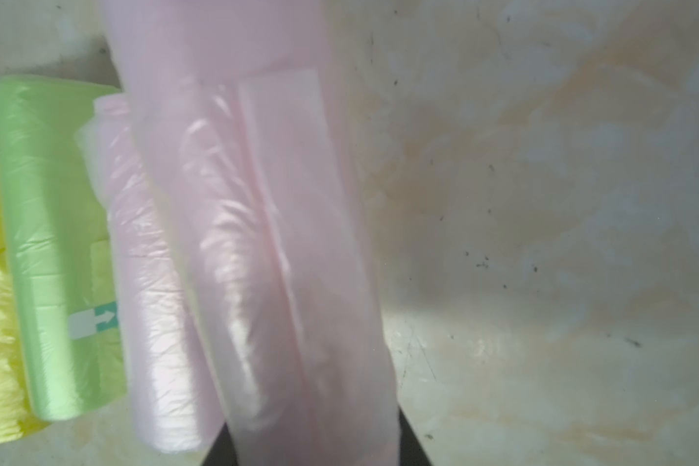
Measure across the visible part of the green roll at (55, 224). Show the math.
Physical span ≈ 12.5 cm
Endpoints: (51, 78), (61, 419)
Apparent span = √((61 - 51)² + (419 - 78)²) = 341 px
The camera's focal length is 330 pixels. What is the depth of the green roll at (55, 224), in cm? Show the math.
Depth = focal length · physical span / apparent span = 330 · 12.5 / 341 = 12.1 cm
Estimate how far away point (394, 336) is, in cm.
14.0
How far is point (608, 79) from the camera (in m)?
0.111
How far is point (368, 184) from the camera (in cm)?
13.6
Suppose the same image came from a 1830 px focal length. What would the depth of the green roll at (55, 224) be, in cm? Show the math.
Depth = focal length · physical span / apparent span = 1830 · 12.5 / 341 = 67.1 cm
